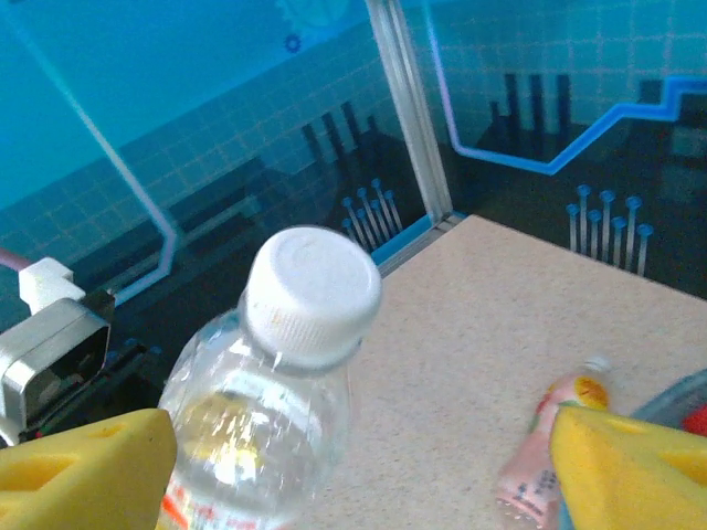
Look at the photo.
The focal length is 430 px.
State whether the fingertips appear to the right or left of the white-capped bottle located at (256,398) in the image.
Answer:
right
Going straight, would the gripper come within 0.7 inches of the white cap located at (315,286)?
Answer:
no
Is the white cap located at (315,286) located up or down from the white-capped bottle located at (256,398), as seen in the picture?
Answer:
up
